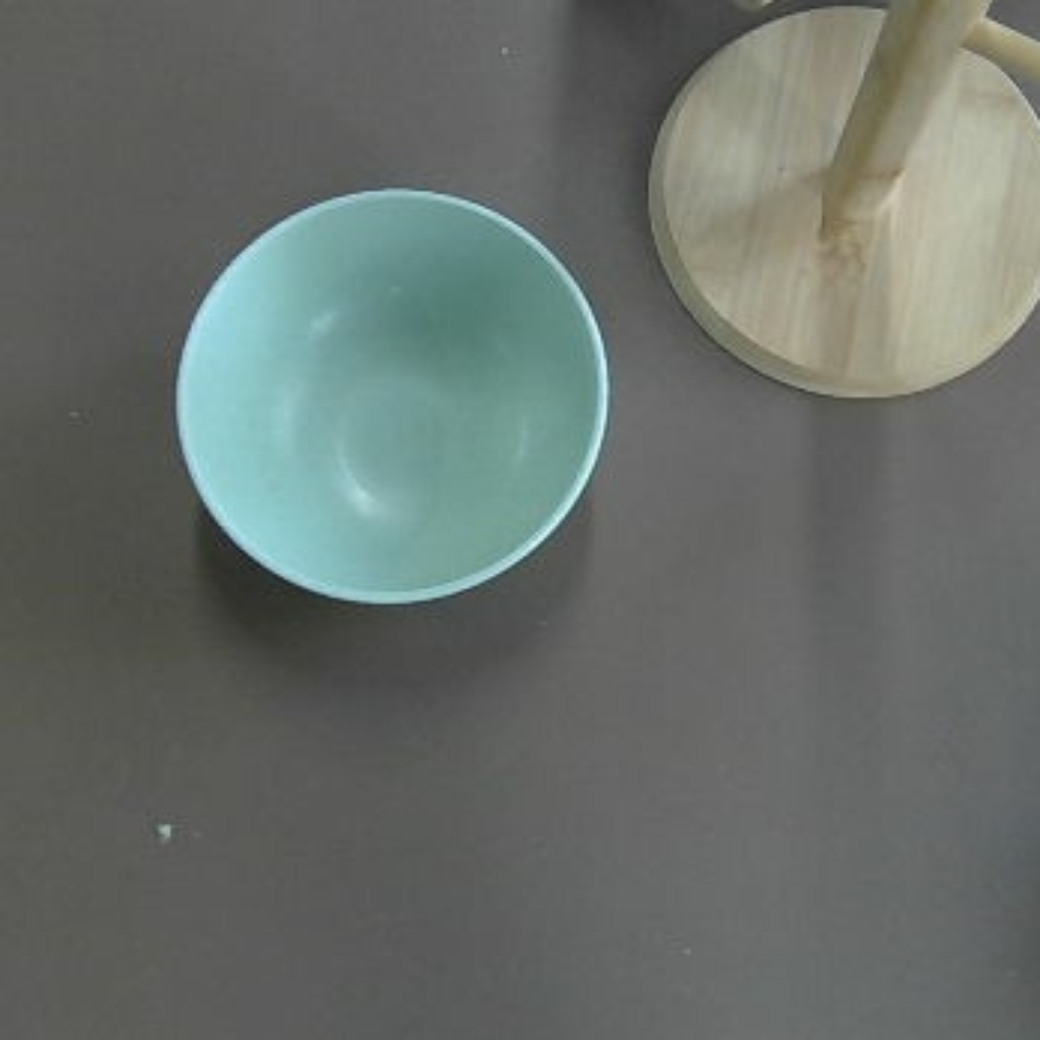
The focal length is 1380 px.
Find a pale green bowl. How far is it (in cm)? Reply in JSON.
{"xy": [390, 401], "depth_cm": 48.0}
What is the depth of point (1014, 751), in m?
0.467
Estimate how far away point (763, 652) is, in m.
0.473
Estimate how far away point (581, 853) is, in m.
0.456
